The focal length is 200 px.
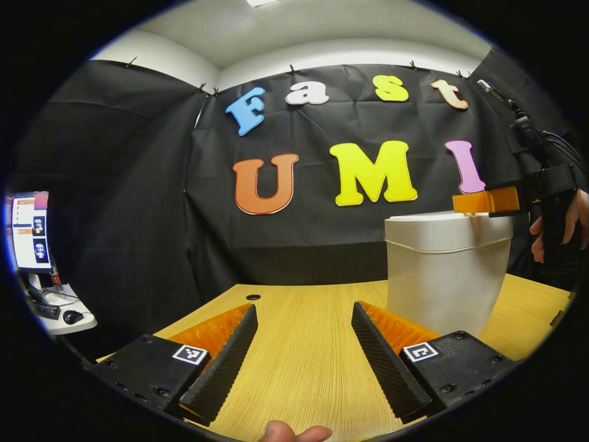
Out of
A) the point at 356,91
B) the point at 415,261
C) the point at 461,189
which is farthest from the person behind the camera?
the point at 356,91

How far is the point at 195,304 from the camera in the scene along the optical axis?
0.775 metres

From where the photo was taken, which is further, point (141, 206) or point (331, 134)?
point (331, 134)

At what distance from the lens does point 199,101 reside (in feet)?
2.841

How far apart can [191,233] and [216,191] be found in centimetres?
24.7

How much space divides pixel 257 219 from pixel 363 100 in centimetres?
81.7

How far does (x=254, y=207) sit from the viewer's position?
810 mm

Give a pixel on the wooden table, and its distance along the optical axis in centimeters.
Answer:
[308,368], 23.8 centimeters

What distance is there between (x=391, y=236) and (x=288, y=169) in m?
0.588

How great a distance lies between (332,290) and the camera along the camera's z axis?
0.613 metres

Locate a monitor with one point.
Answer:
(29, 230)

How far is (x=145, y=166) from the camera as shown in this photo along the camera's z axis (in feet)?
2.058

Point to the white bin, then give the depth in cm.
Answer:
(446, 270), 18.2 cm

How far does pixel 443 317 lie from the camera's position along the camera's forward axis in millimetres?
182

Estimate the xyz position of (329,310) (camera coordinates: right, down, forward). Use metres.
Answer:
(0.090, 0.268, 0.462)

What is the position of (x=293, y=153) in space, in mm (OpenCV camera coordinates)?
(-7, -329, 800)

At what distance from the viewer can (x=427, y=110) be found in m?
0.643

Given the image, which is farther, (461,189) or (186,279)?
(186,279)

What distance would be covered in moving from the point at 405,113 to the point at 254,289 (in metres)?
1.090

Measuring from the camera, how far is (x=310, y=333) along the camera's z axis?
356 mm
